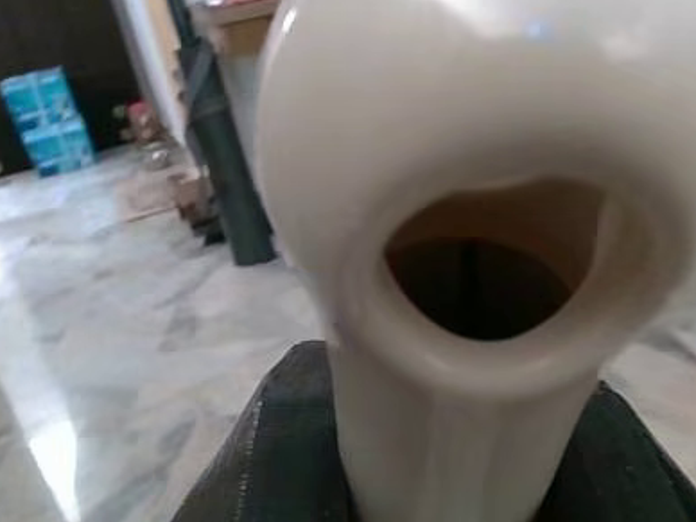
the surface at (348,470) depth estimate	65 mm
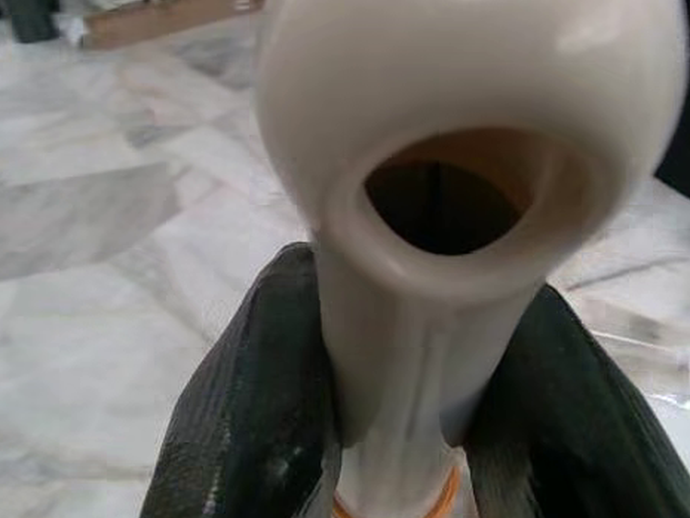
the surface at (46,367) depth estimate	962 mm
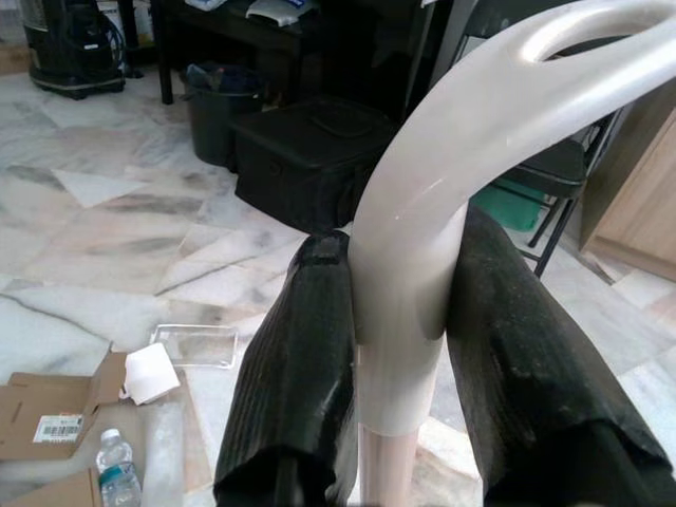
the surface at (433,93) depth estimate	70 mm
